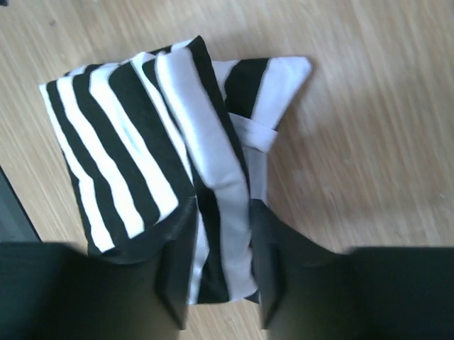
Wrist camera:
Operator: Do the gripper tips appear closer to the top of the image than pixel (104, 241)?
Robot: yes
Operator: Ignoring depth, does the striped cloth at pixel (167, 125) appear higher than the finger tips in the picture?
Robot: yes
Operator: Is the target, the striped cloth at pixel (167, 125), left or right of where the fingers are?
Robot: left
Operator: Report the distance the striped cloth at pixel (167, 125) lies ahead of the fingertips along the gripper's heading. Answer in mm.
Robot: about 29mm
